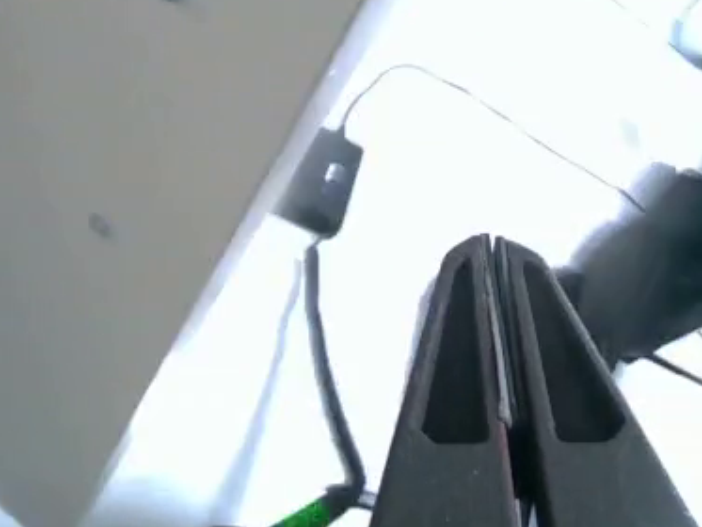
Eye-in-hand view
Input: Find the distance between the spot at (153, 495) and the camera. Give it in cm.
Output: It's roughly 73.2 centimetres from the lens.
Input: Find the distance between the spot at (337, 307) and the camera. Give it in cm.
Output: It's roughly 97.6 centimetres from the lens.
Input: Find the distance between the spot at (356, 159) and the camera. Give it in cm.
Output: It's roughly 111.1 centimetres from the lens.
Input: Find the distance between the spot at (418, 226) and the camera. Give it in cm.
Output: It's roughly 116.0 centimetres from the lens.
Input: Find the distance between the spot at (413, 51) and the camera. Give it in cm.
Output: It's roughly 147.8 centimetres from the lens.
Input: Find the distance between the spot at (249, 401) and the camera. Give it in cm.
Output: It's roughly 83.9 centimetres from the lens.
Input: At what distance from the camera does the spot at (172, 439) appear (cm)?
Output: It's roughly 77.2 centimetres from the lens.
